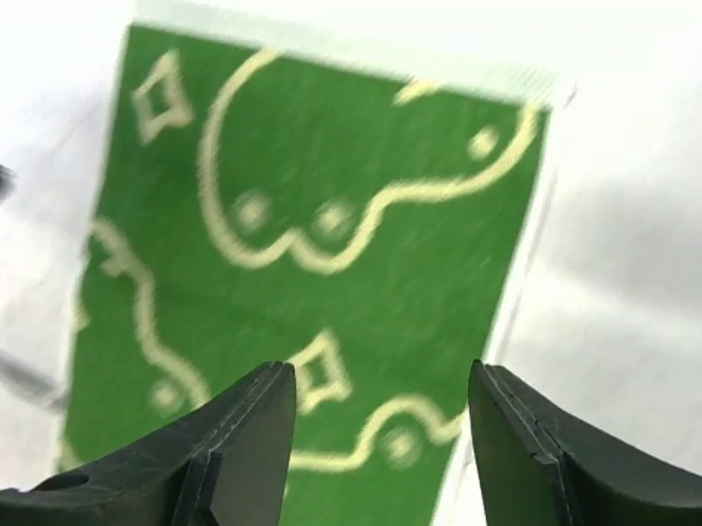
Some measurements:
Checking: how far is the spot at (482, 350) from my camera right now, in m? Approximately 0.275 metres.
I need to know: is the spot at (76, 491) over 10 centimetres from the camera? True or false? false
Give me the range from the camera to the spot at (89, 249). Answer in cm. Close to 33.9 centimetres.
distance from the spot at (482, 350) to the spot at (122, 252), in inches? It comes to 8.1 inches.
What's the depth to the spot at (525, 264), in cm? Roughly 26.5 centimetres from the viewpoint.
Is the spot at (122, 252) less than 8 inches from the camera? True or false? false
